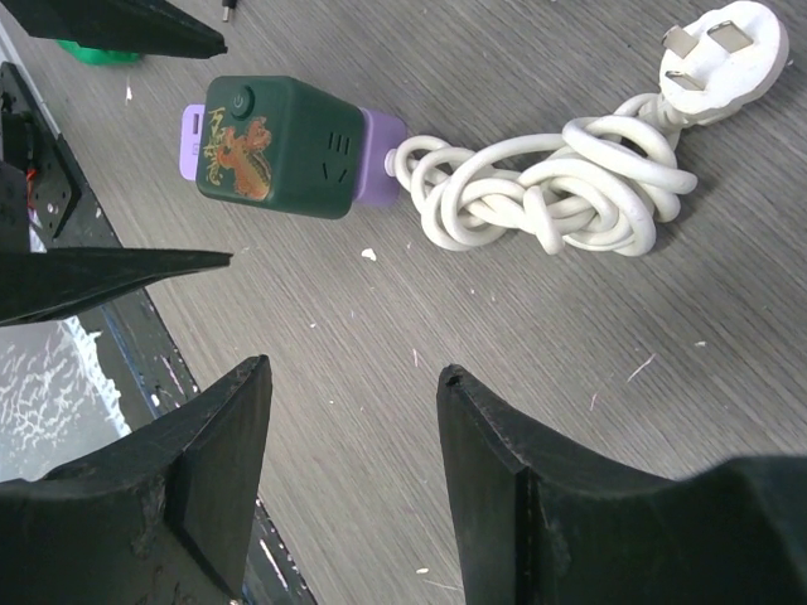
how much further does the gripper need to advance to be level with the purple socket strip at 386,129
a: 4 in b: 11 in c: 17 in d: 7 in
d
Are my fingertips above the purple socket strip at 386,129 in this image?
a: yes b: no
b
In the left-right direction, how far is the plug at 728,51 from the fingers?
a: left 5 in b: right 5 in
b
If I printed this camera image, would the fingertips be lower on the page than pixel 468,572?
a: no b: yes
a
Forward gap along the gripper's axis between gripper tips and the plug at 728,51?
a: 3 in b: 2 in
a
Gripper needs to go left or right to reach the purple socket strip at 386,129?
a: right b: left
a
